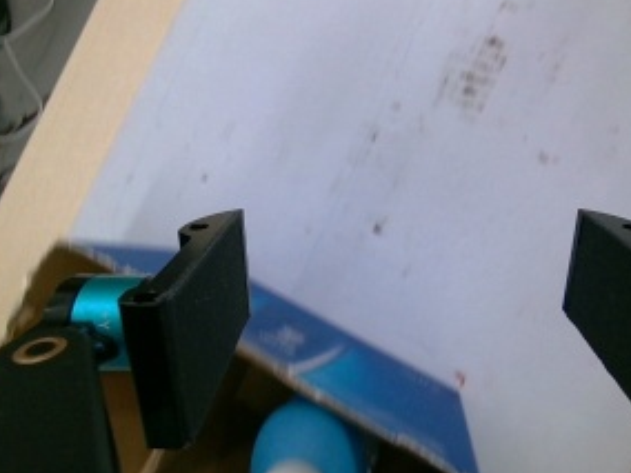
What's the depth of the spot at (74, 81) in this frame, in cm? 46.6cm.
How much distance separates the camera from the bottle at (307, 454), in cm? 24.5cm.
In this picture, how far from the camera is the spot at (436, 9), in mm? 391mm.
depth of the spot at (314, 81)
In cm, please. 41.0cm.
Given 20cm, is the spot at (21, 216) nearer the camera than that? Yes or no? No.
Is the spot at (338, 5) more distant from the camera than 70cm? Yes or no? No.
